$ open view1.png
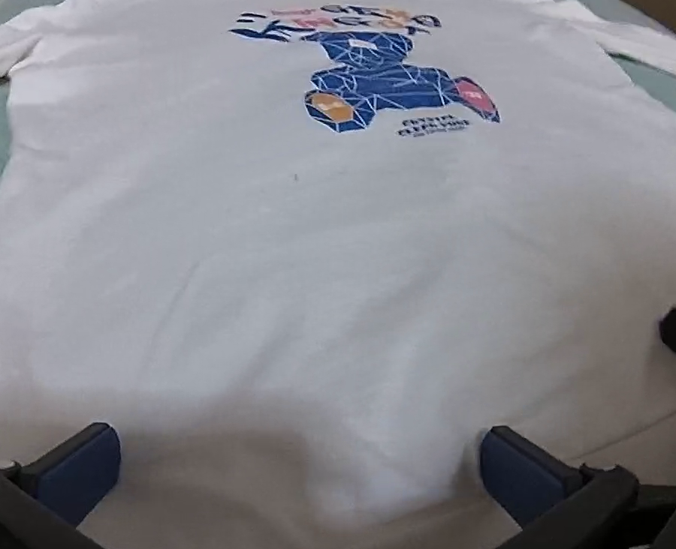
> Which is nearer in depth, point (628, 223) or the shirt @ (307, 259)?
The shirt @ (307, 259).
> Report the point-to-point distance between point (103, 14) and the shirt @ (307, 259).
30.4 centimeters.
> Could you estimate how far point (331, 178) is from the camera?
22.8 centimeters.
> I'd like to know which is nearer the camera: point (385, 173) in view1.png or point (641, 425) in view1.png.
Point (641, 425) in view1.png.
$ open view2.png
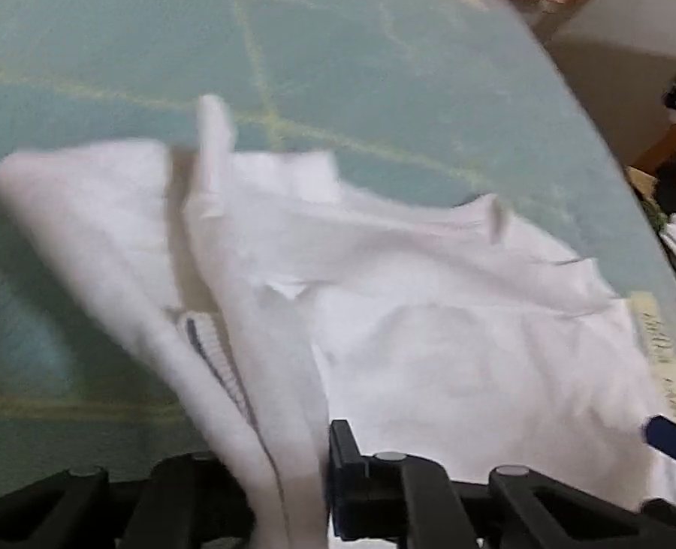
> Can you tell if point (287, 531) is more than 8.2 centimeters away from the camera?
Yep.
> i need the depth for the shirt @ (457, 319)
28.7 centimeters.
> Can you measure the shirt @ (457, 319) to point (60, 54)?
24.4 centimeters.
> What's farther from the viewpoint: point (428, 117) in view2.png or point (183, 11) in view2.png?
Point (428, 117) in view2.png.
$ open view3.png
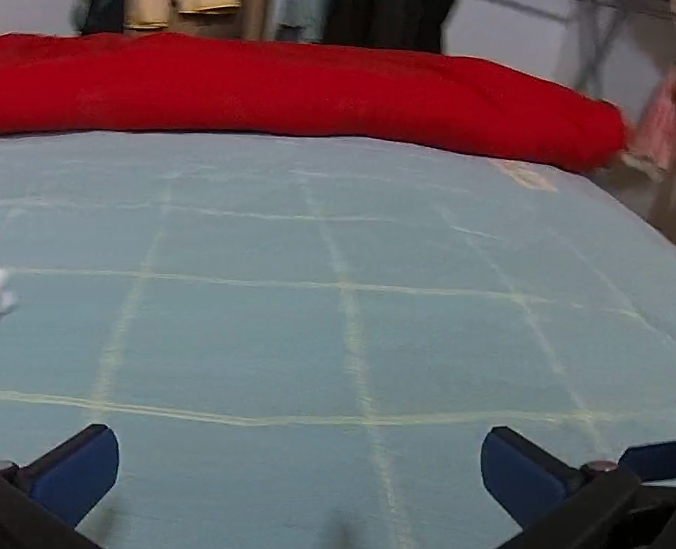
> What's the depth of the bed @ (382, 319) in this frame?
42.9 centimeters.
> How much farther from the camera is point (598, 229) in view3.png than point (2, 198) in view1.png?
55.6 centimeters.
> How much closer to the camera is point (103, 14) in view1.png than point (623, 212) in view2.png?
24.6 centimeters.
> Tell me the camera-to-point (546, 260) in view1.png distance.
21.0 centimeters.
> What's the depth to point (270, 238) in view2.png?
24.9 centimeters.
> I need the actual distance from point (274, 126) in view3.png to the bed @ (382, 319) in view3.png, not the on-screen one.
51.7 centimeters.
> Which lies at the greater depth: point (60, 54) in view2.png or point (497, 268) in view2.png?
Point (497, 268) in view2.png.
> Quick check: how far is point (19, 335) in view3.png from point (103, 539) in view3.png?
17.3 centimeters.
